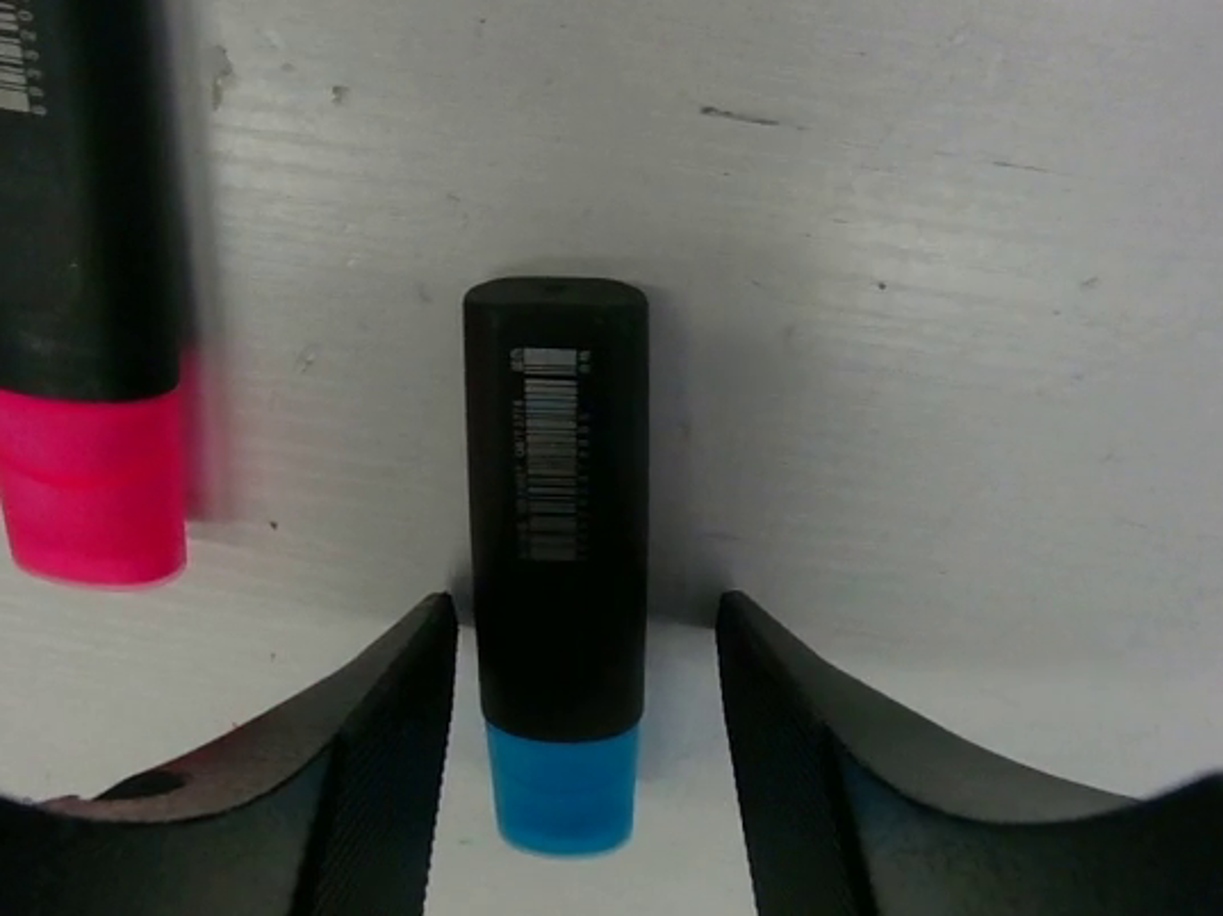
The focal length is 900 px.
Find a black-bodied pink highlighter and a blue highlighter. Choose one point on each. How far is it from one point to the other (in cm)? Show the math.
Black-bodied pink highlighter: pixel (35, 33), depth ≈ 9.1 cm
Blue highlighter: pixel (556, 342), depth ≈ 11.0 cm
Difference across the image ≈ 6.0 cm
Depth difference = 11.0 - 9.1 = 1.9 cm
Total distance = sqrt(difference across the image^2 + depth difference^2) = sqrt(6.0^2 + 1.9^2) = 6.3 cm
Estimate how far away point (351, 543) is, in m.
0.145
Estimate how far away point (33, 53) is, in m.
0.092
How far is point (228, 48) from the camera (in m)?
0.104
